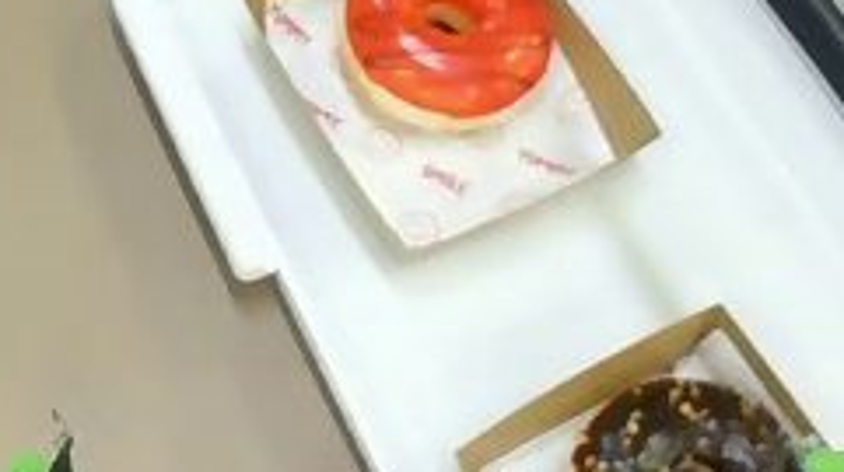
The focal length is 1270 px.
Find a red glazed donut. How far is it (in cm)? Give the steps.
Pixel: (446, 50)
Edges: (348, 36), (551, 36)
Span in the image = 551 - 348 = 203 px
Physical span ≈ 8.6 cm
Distance = focal length * physical span / span in the image = 1270 * 8.6 / 203 = 53.8 cm
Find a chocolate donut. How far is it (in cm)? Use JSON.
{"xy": [663, 435], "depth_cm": 44.5}
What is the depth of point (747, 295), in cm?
51.8
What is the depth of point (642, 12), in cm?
59.3
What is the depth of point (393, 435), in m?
0.454
